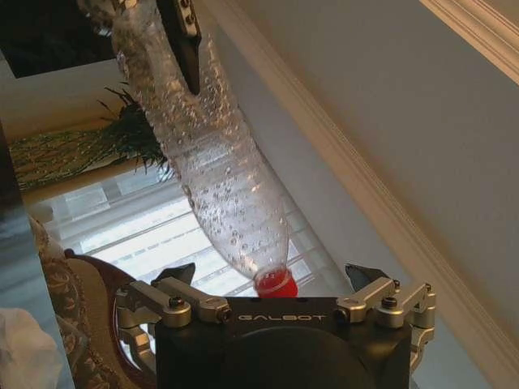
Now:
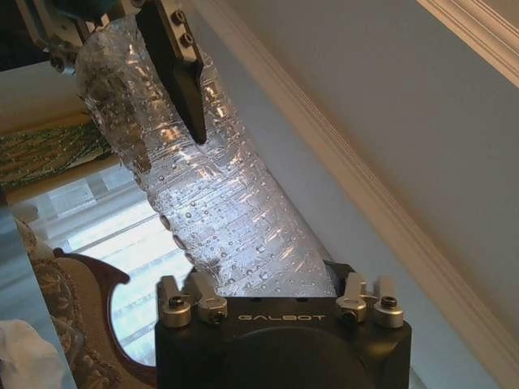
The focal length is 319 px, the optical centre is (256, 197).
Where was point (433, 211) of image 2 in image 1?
[449, 230]
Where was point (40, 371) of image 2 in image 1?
[38, 363]
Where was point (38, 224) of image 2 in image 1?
[52, 224]
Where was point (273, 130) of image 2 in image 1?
[288, 142]
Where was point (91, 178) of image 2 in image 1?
[106, 183]
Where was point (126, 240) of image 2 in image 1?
[136, 245]
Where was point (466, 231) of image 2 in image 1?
[484, 253]
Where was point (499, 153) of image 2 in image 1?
out of view
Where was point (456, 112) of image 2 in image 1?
[477, 129]
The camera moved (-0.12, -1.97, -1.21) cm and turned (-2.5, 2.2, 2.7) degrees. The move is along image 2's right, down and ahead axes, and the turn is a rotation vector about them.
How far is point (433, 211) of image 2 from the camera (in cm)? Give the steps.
Same point in image 1: (449, 230)
Lens distortion: small
Without the rotation = (449, 230) rotated by (2.5, -2.2, -2.7) degrees = (433, 207)
Parallax in y = 207 - 211 = -4 px, too small to triangulate
Depth ≈ 181.2 cm
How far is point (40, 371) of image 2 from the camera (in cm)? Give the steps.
Same point in image 1: (38, 363)
Lens distortion: small
Without the rotation = (38, 363) rotated by (2.5, -2.2, -2.7) degrees = (33, 360)
Parallax in y = 360 - 371 = -11 px
Pixels from centre = 360 - 197 = 163 px
Depth = (focal length · move down - pixels from centre · move ahead) / parallax = (319 · (-1.97) - 163 · (-1.21)) / (-11) = (-628.43 - (-197.23)) / (-11) = -431.2 / (-11) = 39.2 cm
